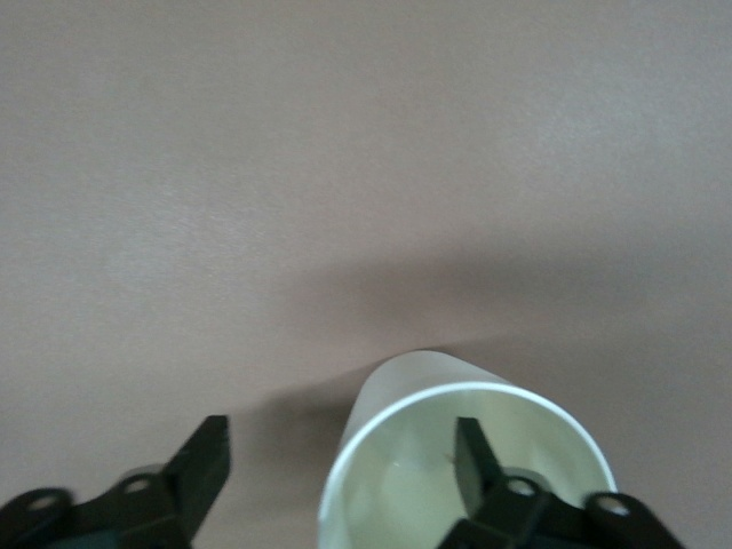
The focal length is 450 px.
**Question:** Would moving the gripper 1 inch in its pointing direction leave it still before the cup @ x=390, y=492?
**Answer:** No.

**Question:** Across and up/down, how far is the cup @ x=390, y=492 from where the TCP is pointing (inches)?
**Answer:** 0.7 inches to the right and 1.0 inches down.

